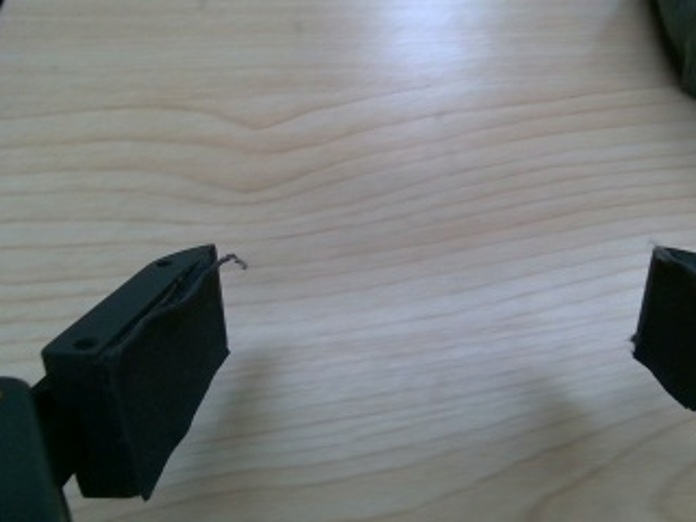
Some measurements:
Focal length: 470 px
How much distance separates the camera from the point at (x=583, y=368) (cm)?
I'd say 11 cm.
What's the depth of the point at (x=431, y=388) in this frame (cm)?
11 cm from the camera.
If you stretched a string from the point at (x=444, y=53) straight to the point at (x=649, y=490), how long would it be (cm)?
About 15 cm apart.
